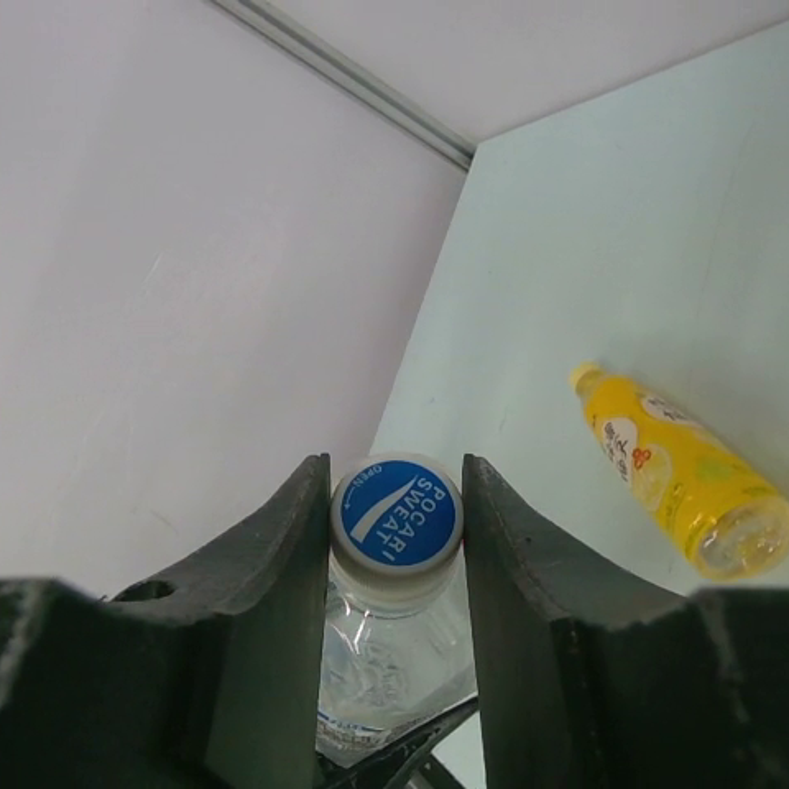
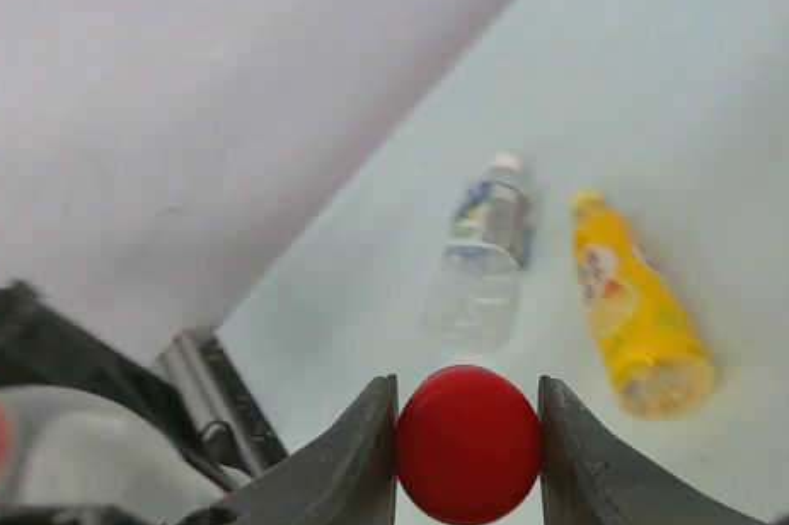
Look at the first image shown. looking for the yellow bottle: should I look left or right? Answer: Right
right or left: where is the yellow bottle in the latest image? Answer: Right
